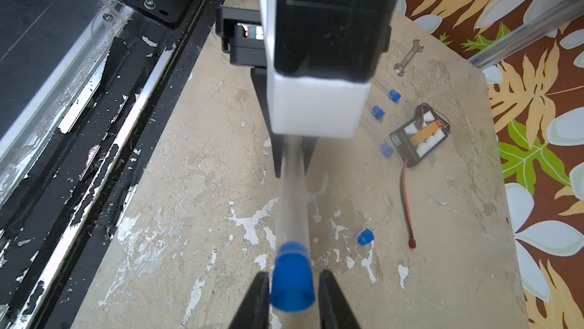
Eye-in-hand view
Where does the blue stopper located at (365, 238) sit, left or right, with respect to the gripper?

right

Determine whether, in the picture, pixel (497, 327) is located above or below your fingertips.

below

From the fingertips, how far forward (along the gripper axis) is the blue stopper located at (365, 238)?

about 192 mm

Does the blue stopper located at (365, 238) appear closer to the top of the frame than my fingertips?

yes

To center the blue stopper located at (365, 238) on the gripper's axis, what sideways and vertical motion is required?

100 mm right / 175 mm down

